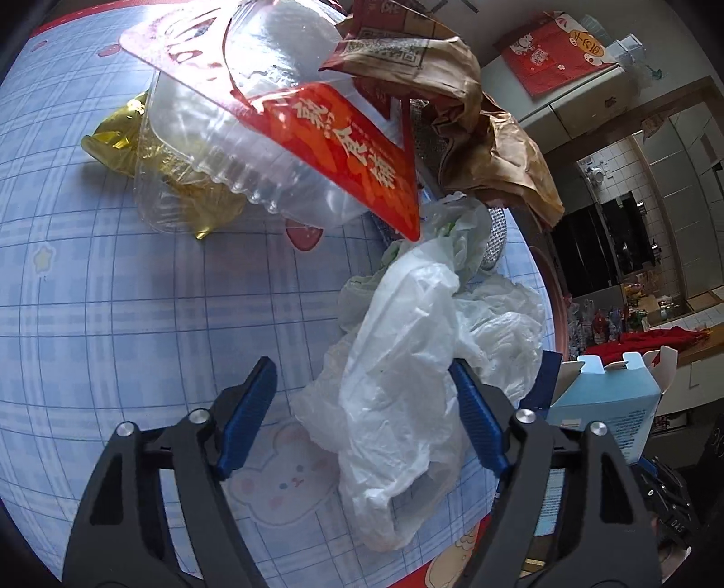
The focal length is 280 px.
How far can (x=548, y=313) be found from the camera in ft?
0.796

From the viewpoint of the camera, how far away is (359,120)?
0.296 feet

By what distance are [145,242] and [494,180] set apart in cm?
17.7

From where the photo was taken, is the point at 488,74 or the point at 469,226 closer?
the point at 469,226

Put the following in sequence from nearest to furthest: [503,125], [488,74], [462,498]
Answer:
[503,125] < [462,498] < [488,74]

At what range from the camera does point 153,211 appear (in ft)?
0.337

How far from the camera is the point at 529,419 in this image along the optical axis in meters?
0.067

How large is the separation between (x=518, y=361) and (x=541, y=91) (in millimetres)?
1474

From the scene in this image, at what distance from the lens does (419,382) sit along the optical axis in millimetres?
103

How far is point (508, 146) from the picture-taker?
0.392 feet

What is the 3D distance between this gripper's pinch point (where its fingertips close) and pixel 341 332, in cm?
3.0

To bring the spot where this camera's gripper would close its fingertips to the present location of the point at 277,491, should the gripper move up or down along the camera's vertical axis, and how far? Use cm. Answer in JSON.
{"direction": "down", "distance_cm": 6.7}

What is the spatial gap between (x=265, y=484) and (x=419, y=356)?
10.0cm

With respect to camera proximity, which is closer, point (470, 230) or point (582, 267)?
point (470, 230)

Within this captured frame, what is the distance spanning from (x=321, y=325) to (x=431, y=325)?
70 mm

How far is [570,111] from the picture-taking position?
0.873 m

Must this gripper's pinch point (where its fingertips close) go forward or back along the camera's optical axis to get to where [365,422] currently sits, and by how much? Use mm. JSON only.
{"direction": "back", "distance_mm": 31}

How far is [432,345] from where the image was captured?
10.0 cm

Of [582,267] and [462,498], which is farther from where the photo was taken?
[582,267]

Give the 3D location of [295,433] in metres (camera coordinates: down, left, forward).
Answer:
(0.072, 0.034, 0.125)

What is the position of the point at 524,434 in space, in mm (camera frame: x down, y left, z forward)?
(42, -47, 62)

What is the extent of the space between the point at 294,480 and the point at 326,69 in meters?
0.191

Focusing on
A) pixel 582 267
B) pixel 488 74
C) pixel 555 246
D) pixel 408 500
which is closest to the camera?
pixel 408 500

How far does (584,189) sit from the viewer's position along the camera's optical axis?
215.8 cm

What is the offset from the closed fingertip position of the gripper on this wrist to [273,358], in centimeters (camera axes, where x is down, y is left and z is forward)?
(-0.1, 4.4, 0.1)

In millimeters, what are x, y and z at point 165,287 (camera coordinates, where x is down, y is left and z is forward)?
(-1, 94, 109)

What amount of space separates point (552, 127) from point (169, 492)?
5.657 feet
